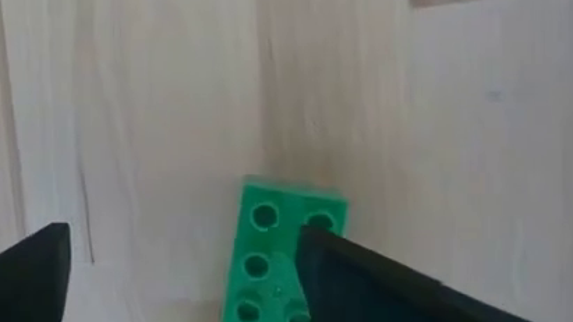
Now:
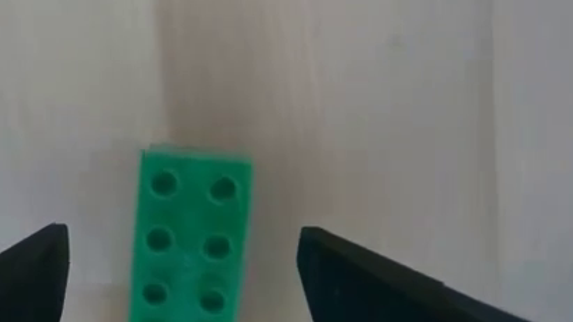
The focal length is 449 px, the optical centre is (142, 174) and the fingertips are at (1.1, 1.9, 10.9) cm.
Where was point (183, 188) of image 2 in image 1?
[282, 221]
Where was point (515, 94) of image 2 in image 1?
out of view
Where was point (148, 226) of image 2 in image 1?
[246, 253]
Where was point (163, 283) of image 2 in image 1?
[257, 305]
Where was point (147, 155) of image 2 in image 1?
[248, 187]
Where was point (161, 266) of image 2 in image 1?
[256, 290]
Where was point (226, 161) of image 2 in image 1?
[324, 198]
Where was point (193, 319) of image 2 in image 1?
out of view
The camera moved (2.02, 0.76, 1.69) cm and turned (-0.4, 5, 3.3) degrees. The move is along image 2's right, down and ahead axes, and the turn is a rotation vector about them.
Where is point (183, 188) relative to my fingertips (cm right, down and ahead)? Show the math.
In image 1: (282, 221)
Lens distortion: small
With the camera's turn undone = (282, 221) rotated by (0.4, -5, -3.3) degrees = (242, 210)
Parallax in x = 242 − 183 = 59 px
Pixels from centre = 242 − 142 = 100 px
Depth = (focal length × move right − pixels from centre × move ahead) ÷ parallax = (449 × 2.02 − 100 × 1.69) ÷ 59 = (906.98 − 169) ÷ 59 = 737.98 ÷ 59 = 12.5 cm
Right of the camera = (x − centre x) × depth ÷ focal length = (183 − 142) × 12.5 ÷ 449 = 1.1 cm
Down from the camera = (y − centre y) × depth ÷ focal length = (188 − 174) × 12.5 ÷ 449 = 0.4 cm
Offset = (right, down, depth) − fingertips = (1.1, 0.4, 12.5) − (1.1, 1.9, 10.9) = (0.0, -1.5, 1.6) cm
Between the fingers? no
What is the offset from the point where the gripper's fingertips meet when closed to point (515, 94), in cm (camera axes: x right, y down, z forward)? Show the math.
In image 1: out of view, so can't triangulate
Depth by eye ≈ 12.8 cm
Right of the camera ≈ 10.8 cm
Down from the camera ≈ -2.3 cm
Offset = (right, down, depth) − fingertips = (10.8, -2.3, 12.8) − (1.1, 1.9, 10.9) = (9.7, -4.2, 1.9) cm
Between the fingers? no
